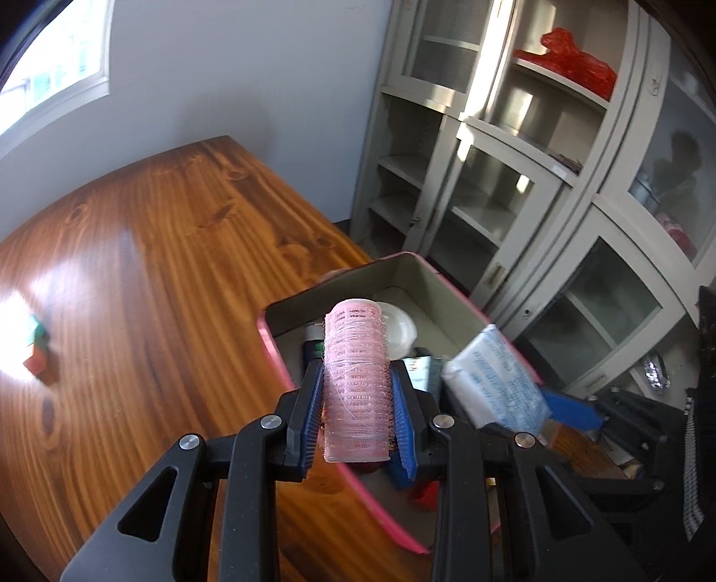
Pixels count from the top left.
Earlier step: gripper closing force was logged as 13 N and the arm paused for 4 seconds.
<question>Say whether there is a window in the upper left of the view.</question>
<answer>Yes, there is.</answer>
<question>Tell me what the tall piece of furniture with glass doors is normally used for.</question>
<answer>It is normally used for storing and displaying things on its shelves.</answer>
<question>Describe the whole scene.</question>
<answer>A black gripper holds a pink cylinder above an open bin of assorted items on a glossy wooden table. Behind it are a pale wall and a grey cabinet with glass doors, with a red plastic bag on an upper shelf. Light comes in from a window on the left.</answer>
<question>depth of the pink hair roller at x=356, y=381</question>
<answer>Approximately 0.104 metres</answer>
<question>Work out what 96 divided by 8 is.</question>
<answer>It is 12.</answer>
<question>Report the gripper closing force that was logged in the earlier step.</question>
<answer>The logged gripper closing force was 13 N.</answer>
